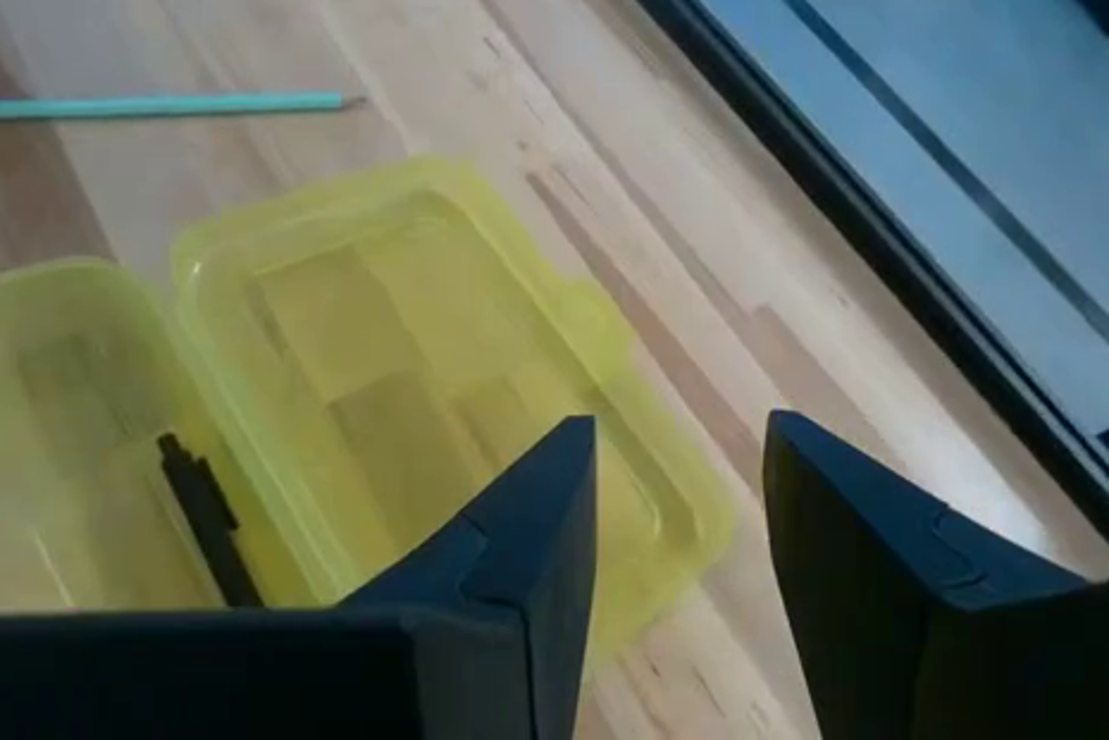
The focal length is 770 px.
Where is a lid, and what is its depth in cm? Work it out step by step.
Position in the image: (401, 347)
Edge pixels: (270, 513), (621, 320)
Apparent size = sqrt((621 - 270)**2 + (513 - 320)**2) = 401 px
Physical size ~ 16.3 cm
Distance = focal length * physical size / apparent size = 770 * 16.3 / 401 = 31.3 cm
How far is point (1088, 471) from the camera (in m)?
0.36
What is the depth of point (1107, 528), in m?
0.35
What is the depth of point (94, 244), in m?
0.31
